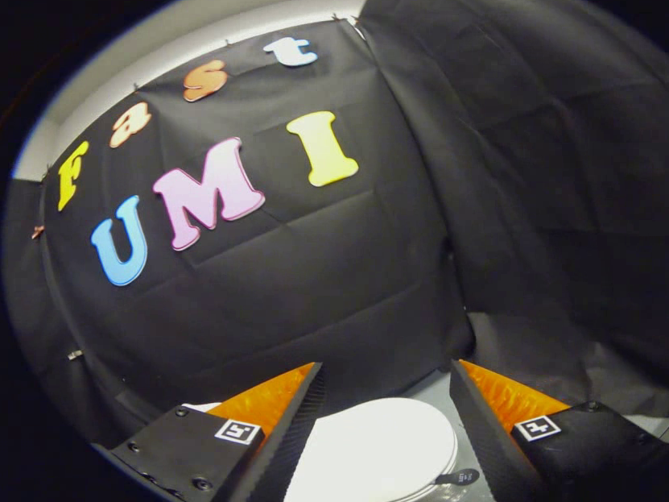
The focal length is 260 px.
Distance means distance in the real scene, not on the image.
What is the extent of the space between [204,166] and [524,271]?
1146mm

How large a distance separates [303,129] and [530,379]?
4.389 ft

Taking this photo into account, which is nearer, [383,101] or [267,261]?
[267,261]

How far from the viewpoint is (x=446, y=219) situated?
906 mm

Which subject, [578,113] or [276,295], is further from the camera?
[276,295]

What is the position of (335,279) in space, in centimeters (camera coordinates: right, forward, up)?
(0.1, 83.7, -10.2)

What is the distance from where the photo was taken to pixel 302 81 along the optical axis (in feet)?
2.915

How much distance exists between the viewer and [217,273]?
2.617 feet

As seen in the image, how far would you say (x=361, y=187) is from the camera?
85.7 centimetres

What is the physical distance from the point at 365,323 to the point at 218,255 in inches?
21.70

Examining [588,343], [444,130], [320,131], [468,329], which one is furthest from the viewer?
[468,329]

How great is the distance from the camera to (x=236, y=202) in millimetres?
809

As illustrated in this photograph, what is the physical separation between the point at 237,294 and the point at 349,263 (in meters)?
0.383

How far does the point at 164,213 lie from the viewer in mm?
793

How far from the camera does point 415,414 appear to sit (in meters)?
0.433

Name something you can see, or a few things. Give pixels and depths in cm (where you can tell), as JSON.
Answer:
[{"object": "white toilet lid", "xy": [381, 454]}, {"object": "grey floor", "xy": [430, 385], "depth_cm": 98.7}]

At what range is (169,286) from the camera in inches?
31.10

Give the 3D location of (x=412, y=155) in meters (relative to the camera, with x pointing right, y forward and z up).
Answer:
(0.274, 0.896, 0.415)
